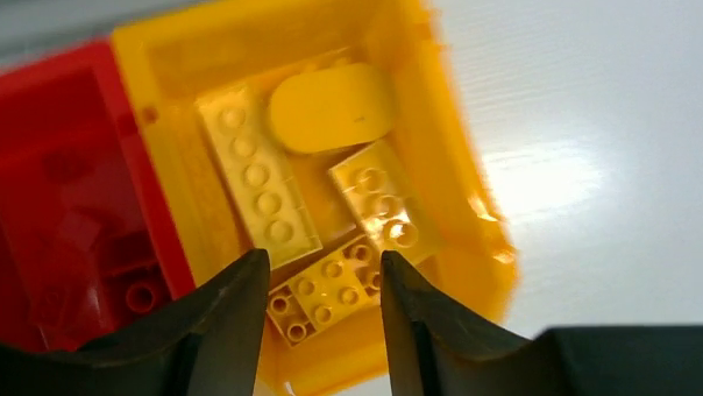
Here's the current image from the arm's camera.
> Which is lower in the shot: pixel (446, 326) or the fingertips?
pixel (446, 326)
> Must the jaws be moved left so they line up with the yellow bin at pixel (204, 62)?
yes
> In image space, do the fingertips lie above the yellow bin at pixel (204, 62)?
no
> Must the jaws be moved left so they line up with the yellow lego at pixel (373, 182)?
no
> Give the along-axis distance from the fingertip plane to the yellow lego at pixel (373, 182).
72 millimetres
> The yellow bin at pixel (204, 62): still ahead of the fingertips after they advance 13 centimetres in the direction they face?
no
